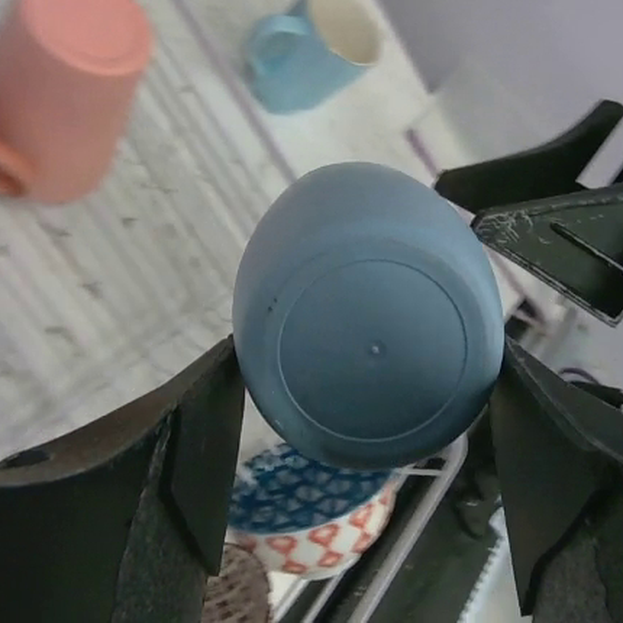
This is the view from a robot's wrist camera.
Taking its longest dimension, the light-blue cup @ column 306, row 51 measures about 12.7 cm.
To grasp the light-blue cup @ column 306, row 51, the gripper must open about 7.9 cm.
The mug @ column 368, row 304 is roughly 5.7 cm across.
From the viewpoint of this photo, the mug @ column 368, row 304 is 11.5 cm away.
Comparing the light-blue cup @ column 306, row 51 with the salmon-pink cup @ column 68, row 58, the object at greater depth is the light-blue cup.
